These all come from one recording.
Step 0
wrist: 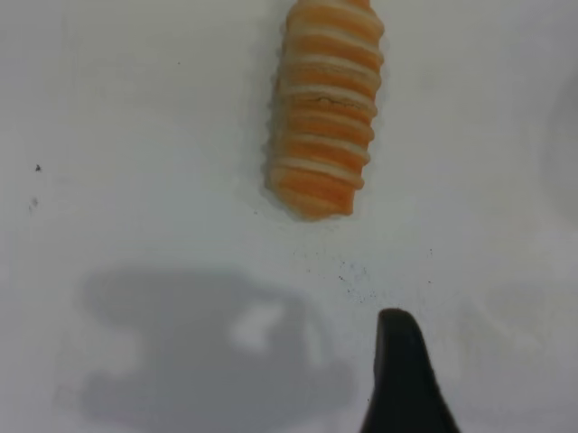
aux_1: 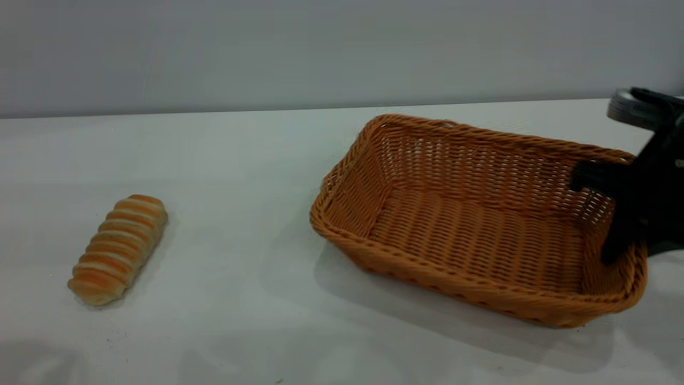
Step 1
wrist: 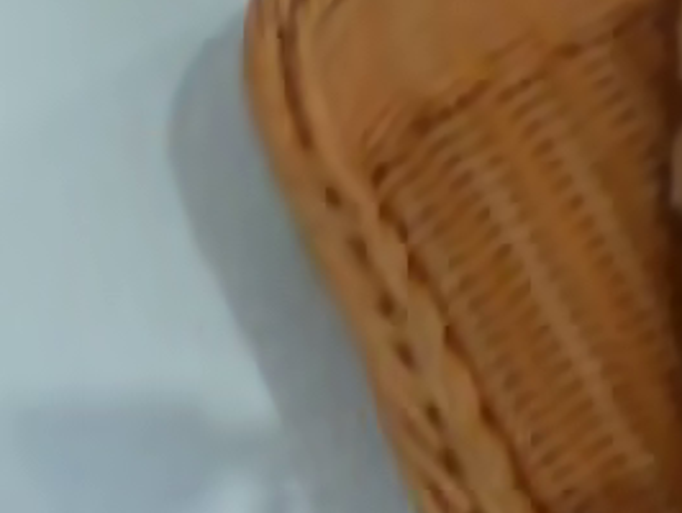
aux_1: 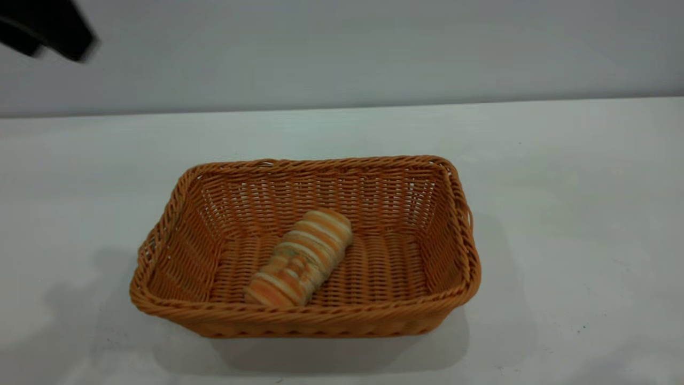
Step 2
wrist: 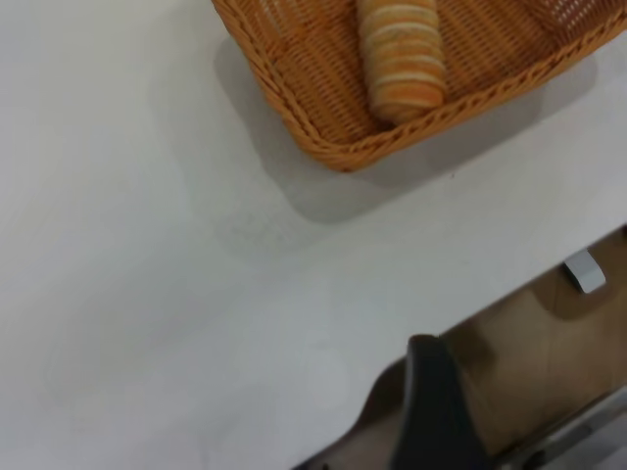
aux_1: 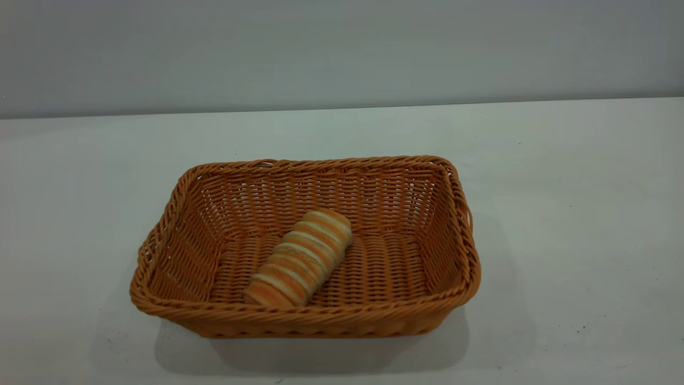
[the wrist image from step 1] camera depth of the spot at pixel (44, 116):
0.395 m
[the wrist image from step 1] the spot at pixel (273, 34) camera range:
0.317 m
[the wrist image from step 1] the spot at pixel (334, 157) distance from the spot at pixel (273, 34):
0.028 m
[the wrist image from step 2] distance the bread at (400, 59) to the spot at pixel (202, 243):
0.205 m
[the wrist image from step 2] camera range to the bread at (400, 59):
0.456 m
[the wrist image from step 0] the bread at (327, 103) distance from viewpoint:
0.321 m
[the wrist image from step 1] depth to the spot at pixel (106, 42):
0.401 m
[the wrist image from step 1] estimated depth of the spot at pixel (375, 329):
0.311 m
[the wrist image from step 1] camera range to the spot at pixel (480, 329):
0.395 m
